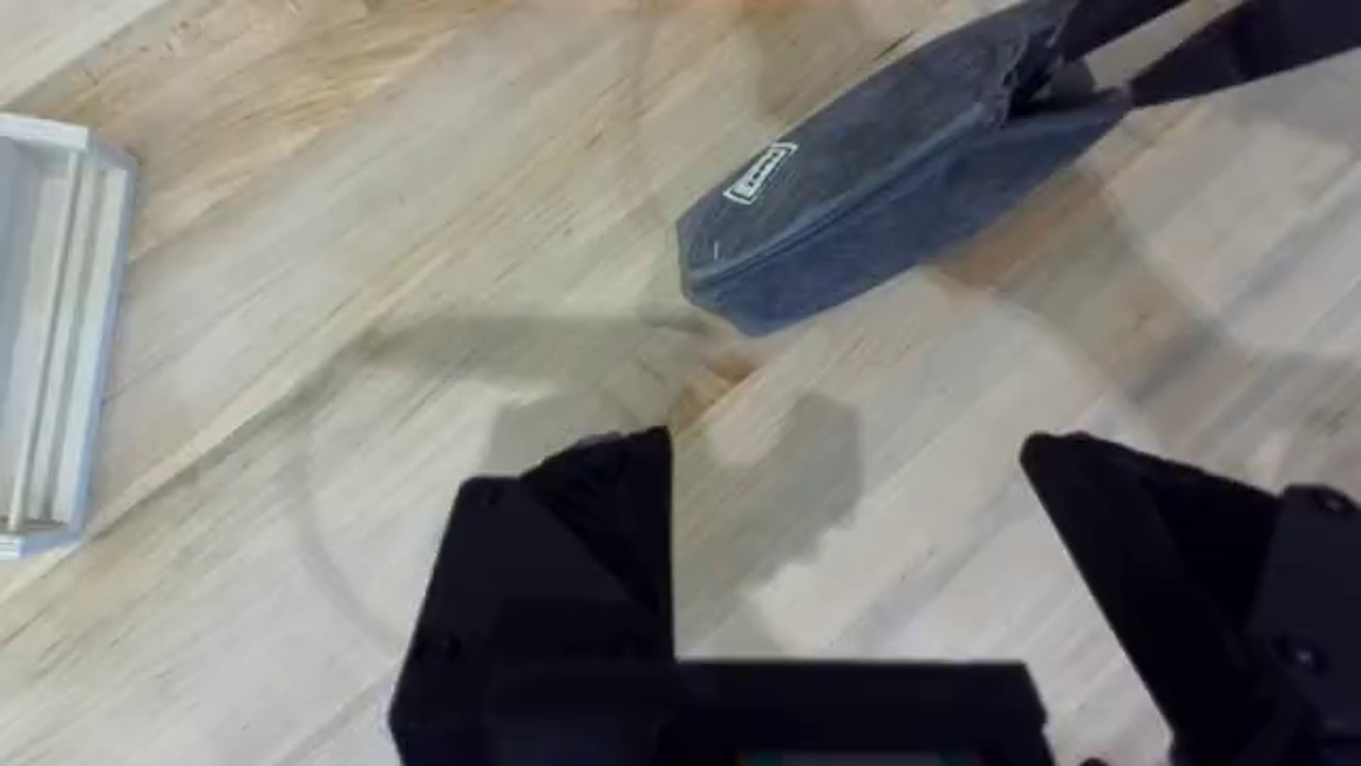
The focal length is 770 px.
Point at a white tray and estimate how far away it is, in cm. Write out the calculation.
Position in the image: (69, 177)
Opposite edges: (68, 126), (68, 541)
Span in pixels = 541 − 126 = 415 px
Physical span ≈ 18.2 cm
Depth = focal length × physical span ÷ span in pixels = 770 × 18.2 ÷ 415 = 33.8 cm
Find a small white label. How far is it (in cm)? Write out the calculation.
Position in the image: (745, 190)
Opposite edges: (734, 201), (792, 143)
Span in pixels = √((792 − 734)² + (201 − 143)²) = 82 px
Physical span ≈ 3.9 cm
Depth = focal length × physical span ÷ span in pixels = 770 × 3.9 ÷ 82 = 36.6 cm
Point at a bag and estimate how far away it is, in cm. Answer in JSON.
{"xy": [923, 152], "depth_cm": 32.8}
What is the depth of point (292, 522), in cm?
37.5
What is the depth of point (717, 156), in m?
0.409
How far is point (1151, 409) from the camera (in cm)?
44.3
